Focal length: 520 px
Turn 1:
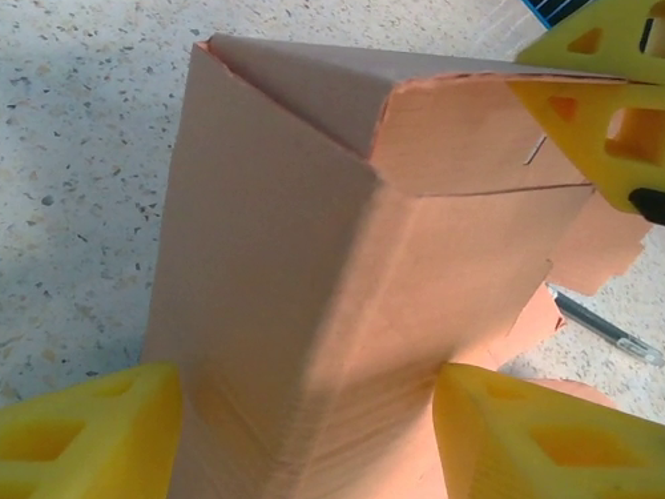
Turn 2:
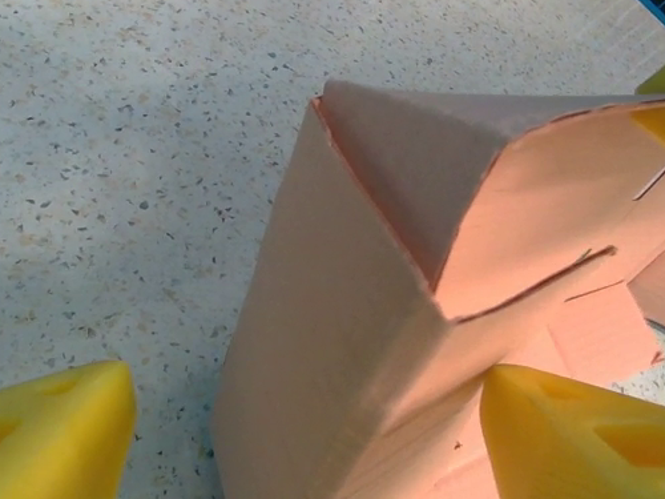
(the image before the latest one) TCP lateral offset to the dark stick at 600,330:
Right by 162 millimetres.
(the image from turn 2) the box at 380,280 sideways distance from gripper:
Right by 10 millimetres.
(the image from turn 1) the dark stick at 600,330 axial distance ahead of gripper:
156 millimetres.
